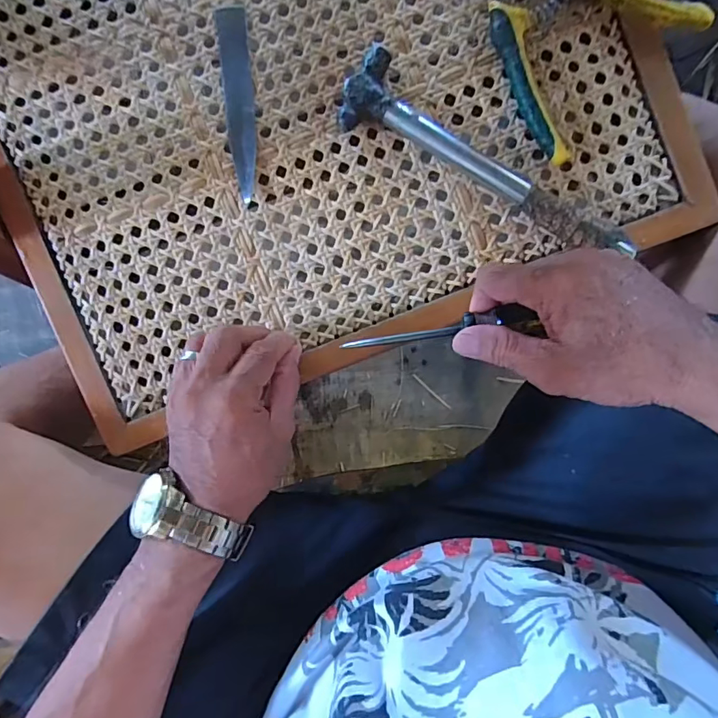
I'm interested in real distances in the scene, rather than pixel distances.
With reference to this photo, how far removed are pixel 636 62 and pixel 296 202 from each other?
26.8 cm

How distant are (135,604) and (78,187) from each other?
300mm

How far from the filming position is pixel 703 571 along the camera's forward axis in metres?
0.373

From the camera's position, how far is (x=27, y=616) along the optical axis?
0.339 m

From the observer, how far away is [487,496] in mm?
413

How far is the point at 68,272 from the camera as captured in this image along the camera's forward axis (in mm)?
382

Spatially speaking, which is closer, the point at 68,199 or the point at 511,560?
the point at 511,560

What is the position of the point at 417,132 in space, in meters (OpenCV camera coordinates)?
(0.042, -0.162, 0.352)

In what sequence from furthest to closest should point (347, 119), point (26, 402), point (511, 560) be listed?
point (26, 402), point (347, 119), point (511, 560)

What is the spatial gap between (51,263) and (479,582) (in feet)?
1.256

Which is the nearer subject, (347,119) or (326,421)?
(347,119)

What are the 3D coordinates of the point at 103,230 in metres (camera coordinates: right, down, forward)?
(-0.197, -0.099, 0.379)

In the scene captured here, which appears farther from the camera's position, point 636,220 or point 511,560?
point 636,220

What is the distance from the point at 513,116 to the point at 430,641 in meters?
0.353

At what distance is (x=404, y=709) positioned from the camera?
0.782ft

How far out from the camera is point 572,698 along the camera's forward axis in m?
0.199

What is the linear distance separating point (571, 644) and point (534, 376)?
0.136 meters

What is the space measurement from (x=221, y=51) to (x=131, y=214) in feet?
0.454

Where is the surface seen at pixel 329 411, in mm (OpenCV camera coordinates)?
(-51, 90, 844)

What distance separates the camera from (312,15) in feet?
1.187

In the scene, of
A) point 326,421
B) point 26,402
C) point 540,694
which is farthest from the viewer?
point 326,421

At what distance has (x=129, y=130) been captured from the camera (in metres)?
0.371

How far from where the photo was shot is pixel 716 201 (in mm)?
363
